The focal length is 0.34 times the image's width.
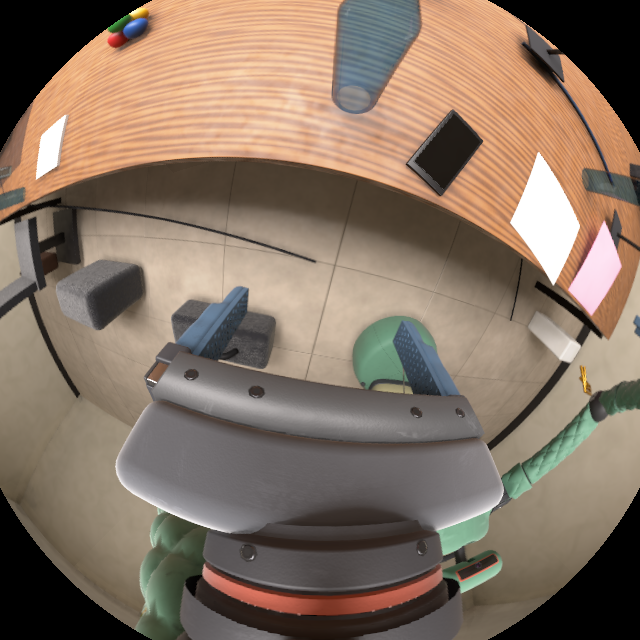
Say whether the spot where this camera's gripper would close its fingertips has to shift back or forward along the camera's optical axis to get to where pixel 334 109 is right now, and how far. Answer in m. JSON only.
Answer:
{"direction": "forward", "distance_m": 0.056}

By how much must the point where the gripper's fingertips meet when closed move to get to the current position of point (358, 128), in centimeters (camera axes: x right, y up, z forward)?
(5.1, 27.2, 7.1)

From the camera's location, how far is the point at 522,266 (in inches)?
39.69

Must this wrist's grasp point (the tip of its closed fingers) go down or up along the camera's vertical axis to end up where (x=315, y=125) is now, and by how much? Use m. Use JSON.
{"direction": "up", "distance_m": 0.275}

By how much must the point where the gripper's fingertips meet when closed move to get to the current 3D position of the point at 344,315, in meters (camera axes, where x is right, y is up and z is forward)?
(0.137, 0.023, 1.089)

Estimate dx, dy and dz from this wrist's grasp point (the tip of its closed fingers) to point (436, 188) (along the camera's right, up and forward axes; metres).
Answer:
(0.173, 0.197, 0.103)

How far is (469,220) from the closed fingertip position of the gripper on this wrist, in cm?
32.7

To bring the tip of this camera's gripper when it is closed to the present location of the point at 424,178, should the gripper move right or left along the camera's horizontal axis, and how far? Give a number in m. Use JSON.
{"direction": "right", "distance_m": 0.152}

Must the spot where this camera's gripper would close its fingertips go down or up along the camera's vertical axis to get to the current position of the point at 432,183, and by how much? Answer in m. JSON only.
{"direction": "up", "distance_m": 0.203}

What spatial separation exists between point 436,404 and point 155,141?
49.8 cm

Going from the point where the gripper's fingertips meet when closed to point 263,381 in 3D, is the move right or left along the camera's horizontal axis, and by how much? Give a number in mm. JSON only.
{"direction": "left", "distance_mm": 21}

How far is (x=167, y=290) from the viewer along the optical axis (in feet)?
3.84

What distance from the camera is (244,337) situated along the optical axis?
3.432ft

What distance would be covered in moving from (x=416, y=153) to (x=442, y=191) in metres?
0.07

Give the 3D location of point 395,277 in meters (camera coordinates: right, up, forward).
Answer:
(0.408, 0.230, 1.115)

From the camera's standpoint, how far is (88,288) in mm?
678

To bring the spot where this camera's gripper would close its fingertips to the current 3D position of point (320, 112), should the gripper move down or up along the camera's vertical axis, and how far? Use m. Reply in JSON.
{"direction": "up", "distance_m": 0.295}

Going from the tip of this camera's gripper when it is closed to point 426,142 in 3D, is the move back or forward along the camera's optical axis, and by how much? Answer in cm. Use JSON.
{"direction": "forward", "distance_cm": 6.6}

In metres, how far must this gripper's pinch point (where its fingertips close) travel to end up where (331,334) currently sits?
1.16

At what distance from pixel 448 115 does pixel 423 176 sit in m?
0.13
